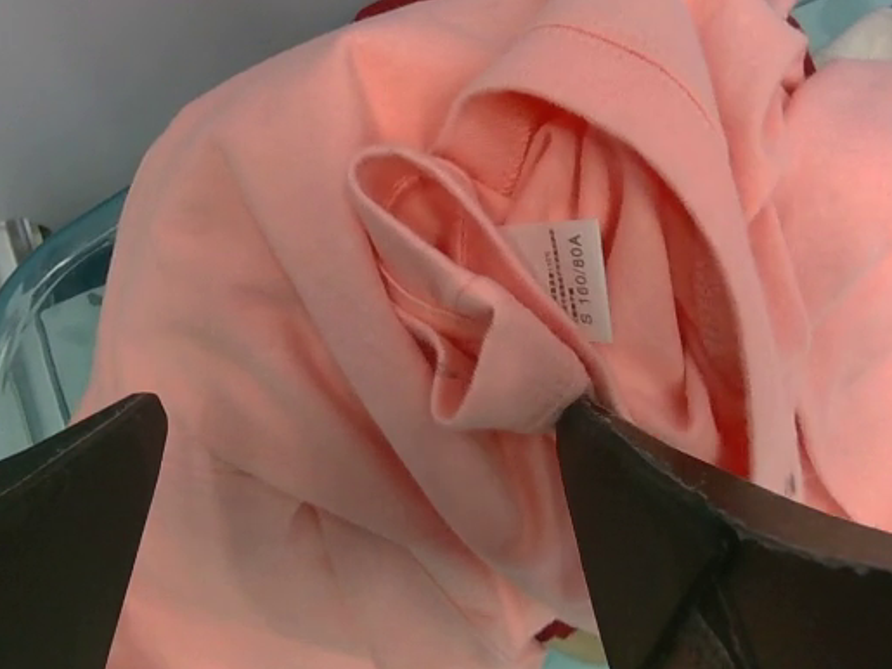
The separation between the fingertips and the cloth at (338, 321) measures 2 centimeters.
